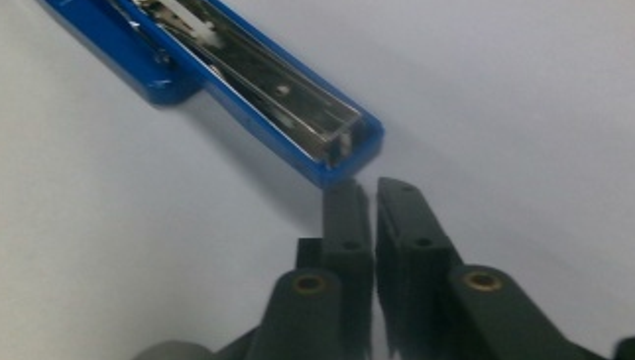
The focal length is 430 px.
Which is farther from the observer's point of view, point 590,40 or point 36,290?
point 590,40

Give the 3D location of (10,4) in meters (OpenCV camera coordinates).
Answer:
(-0.144, -0.082, 0.205)

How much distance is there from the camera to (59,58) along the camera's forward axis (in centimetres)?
18.6

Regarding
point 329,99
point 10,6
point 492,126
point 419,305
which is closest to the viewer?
point 419,305

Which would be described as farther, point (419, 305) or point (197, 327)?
point (197, 327)

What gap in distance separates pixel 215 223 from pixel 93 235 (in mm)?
41

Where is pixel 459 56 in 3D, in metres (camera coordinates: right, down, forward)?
(0.058, -0.051, 0.175)

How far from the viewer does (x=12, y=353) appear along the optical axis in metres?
0.127

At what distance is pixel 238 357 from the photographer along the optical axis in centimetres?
6.5

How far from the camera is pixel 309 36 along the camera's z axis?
0.607 ft

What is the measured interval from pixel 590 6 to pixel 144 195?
0.664 ft

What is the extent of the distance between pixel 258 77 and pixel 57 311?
0.312 ft

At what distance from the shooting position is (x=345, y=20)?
0.189 meters

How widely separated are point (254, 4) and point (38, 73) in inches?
3.80

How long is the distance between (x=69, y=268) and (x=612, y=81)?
209 millimetres

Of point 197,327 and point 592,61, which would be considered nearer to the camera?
point 197,327

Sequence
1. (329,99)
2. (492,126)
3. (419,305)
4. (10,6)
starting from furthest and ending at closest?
1. (10,6)
2. (492,126)
3. (329,99)
4. (419,305)

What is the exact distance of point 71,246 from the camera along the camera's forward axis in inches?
5.62

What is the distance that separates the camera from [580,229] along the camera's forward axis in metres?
0.136

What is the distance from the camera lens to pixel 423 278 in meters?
0.078

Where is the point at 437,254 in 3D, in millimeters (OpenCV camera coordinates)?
(22, 14, 77)

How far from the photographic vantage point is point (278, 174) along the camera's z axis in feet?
0.500

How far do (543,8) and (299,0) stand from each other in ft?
0.356
